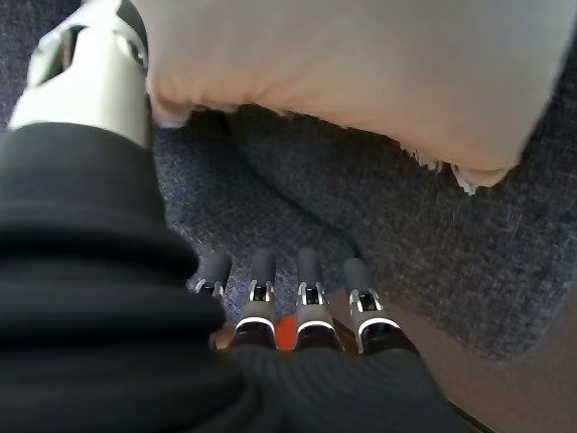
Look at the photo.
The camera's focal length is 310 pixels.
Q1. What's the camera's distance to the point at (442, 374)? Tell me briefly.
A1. Approximately 70.0 centimetres.

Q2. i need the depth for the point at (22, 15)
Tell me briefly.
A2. The depth is 33.9 centimetres.

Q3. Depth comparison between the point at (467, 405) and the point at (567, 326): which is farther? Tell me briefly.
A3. The point at (467, 405) is further.

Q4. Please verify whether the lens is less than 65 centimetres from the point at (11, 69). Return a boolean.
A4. True

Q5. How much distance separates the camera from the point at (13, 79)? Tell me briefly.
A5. Close to 34.3 centimetres.

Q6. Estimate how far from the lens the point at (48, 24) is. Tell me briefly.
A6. 34.8 centimetres from the camera.

